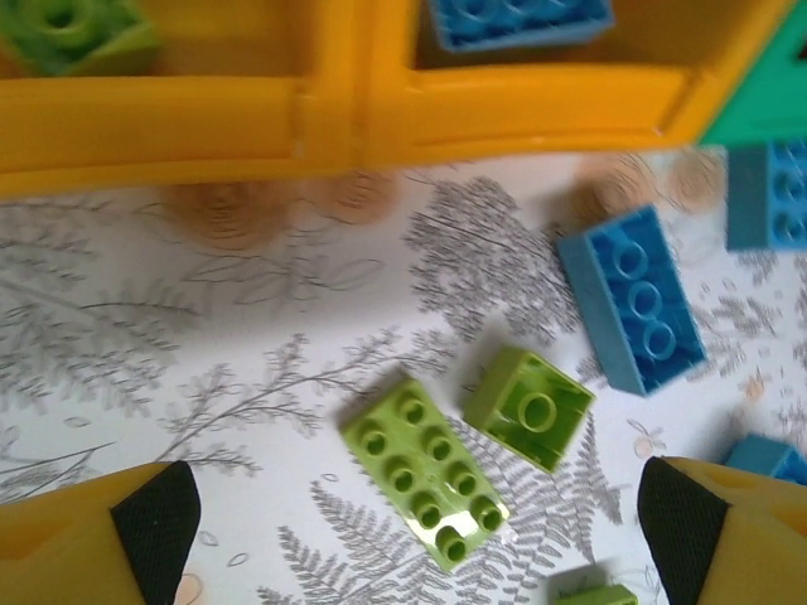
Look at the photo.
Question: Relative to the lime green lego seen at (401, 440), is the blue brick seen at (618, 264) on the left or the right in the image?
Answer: right

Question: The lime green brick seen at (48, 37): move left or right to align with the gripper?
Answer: right

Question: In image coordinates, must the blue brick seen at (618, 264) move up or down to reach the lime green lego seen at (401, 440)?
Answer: down

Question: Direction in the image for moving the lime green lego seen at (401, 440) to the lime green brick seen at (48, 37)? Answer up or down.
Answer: up

